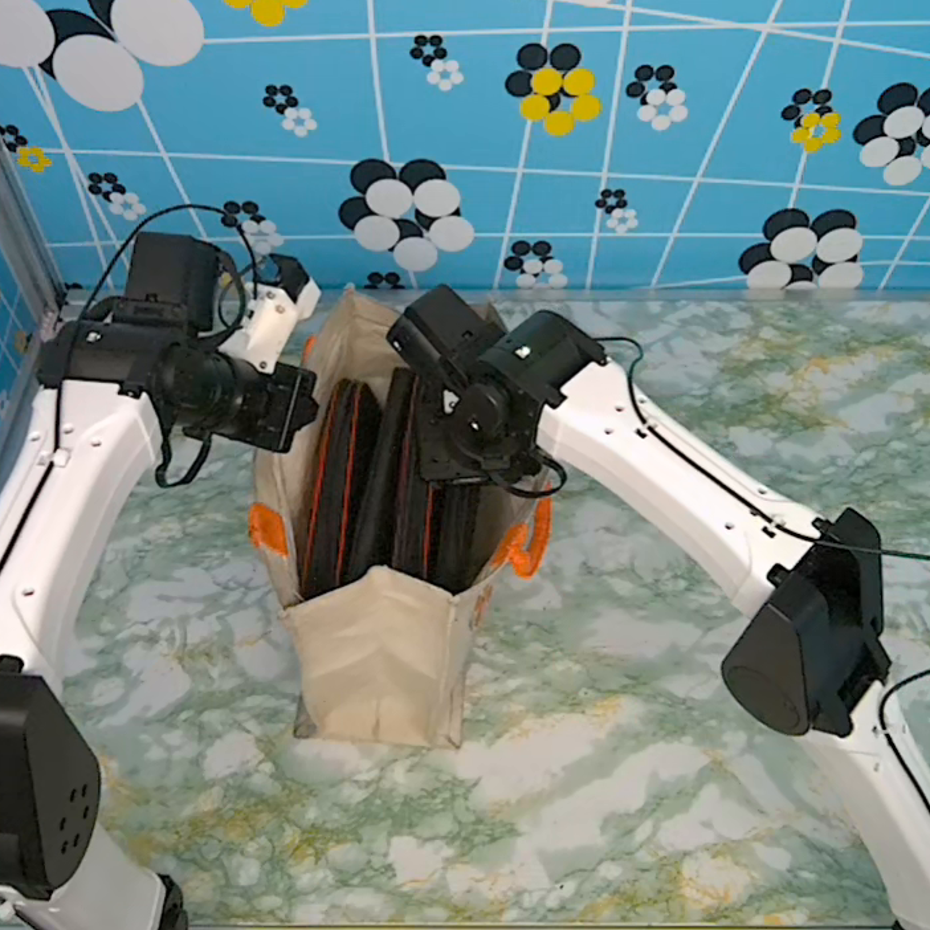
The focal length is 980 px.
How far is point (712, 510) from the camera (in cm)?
58.4
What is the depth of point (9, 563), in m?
0.48
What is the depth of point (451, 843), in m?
0.83
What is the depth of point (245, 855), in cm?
82.1
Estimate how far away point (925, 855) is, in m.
0.62
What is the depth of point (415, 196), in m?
1.16
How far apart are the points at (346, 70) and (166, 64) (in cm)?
19.0
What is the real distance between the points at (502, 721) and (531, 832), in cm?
9.9
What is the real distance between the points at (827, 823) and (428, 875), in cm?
34.3
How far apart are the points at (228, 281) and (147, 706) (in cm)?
44.7
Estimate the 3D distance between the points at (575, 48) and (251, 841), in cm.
81.7
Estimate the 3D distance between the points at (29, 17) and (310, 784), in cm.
78.7
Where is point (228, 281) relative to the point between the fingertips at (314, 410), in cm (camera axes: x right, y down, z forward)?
-3.9, -9.5, -15.1
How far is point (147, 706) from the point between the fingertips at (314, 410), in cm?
32.8
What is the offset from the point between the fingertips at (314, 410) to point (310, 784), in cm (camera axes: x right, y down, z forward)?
-0.6, 32.9, 1.8
